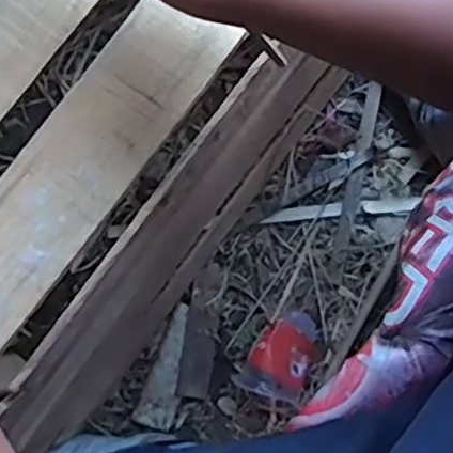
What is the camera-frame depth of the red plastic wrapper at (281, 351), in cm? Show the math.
Opposite edges: (303, 312), (261, 396)
Real size across the line of sight ≈ 11.2 cm
Apparent size = √((303 - 261)² + (396 - 312)²) = 94 px
Focal length ≈ 720 px
Distance from the camera = focal length × real size / apparent size = 720 × 11.2 / 94 = 85.8 cm
